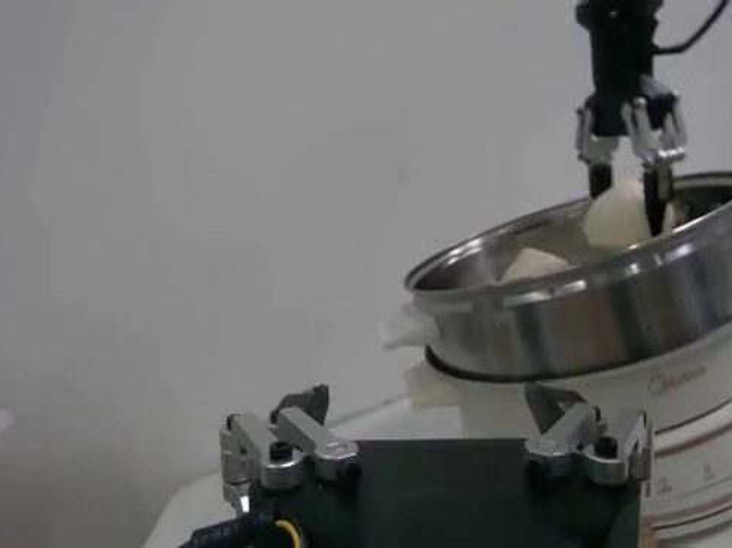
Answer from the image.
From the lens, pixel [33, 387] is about 72.3 cm away.
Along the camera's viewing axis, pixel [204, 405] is 74.3 cm out.
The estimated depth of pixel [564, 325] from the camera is 30.5 cm.
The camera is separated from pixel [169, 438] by 74.7 cm.
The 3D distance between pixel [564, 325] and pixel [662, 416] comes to 9.2 cm.
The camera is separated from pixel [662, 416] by 30.8 cm.
